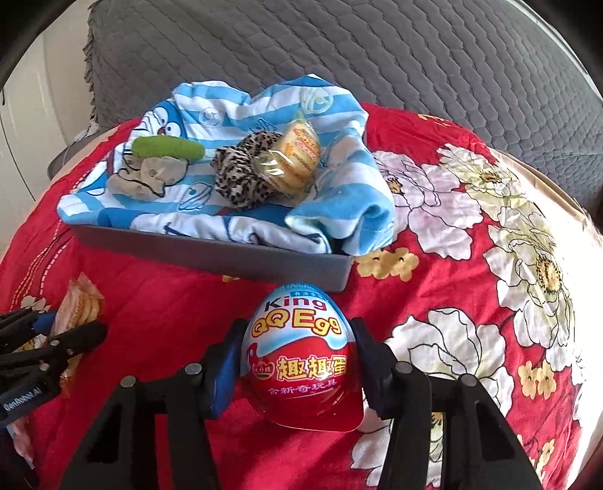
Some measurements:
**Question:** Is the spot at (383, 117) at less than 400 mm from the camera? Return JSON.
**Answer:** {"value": true}

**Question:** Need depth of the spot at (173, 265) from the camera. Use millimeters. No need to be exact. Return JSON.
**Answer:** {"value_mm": 155}

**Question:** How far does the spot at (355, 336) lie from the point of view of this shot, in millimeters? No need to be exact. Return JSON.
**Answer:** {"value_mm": 95}

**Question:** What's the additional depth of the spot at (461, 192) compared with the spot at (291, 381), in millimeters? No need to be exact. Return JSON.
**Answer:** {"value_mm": 114}

